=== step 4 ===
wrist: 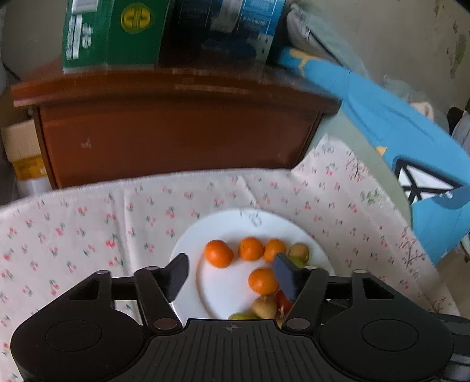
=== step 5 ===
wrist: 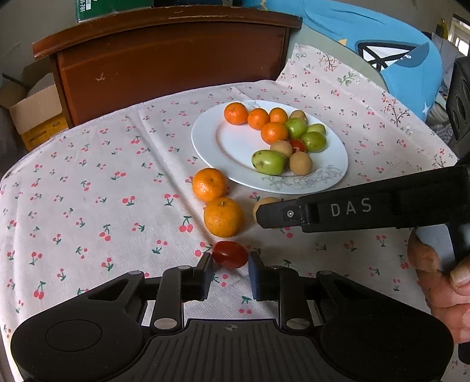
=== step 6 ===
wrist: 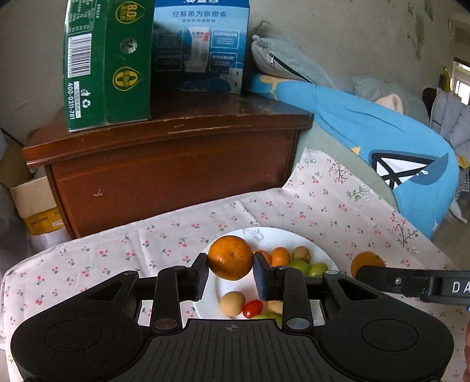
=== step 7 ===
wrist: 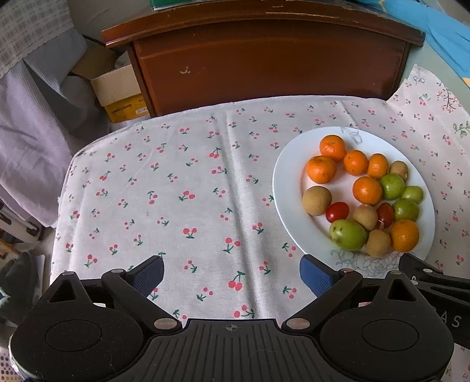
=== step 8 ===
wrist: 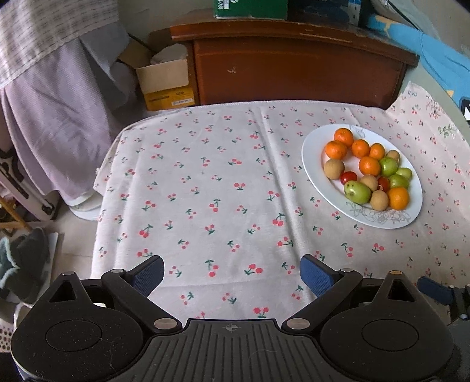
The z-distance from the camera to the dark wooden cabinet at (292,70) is 36.0 cm.
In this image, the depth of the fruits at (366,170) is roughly 27.1 cm.
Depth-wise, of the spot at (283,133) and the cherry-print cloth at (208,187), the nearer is the cherry-print cloth at (208,187).
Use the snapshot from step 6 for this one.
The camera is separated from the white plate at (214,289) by 25.3 cm.
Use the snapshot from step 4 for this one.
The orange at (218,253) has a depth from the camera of 22.8 cm.
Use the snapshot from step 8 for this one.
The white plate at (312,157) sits 29.9 cm from the camera.
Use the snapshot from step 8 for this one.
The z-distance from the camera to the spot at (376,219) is 23.4 cm.
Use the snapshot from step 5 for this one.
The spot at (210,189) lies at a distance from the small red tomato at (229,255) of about 7.3 cm.
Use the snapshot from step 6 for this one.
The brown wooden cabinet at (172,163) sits 32.8 cm from the camera.
